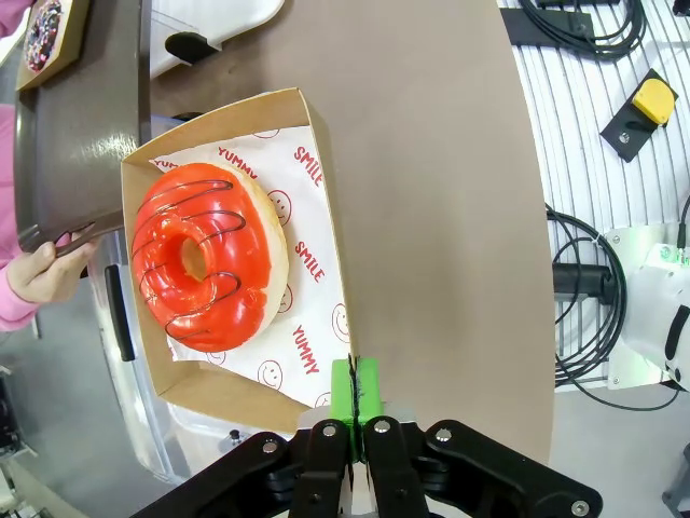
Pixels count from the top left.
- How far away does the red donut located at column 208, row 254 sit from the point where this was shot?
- 163 millimeters
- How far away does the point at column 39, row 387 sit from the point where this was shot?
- 2373 millimeters
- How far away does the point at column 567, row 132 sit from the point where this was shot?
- 471 millimeters
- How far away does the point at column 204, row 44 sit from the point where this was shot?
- 457 millimeters
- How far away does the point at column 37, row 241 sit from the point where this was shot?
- 373 millimeters
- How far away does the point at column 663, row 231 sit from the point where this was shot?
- 421 millimeters
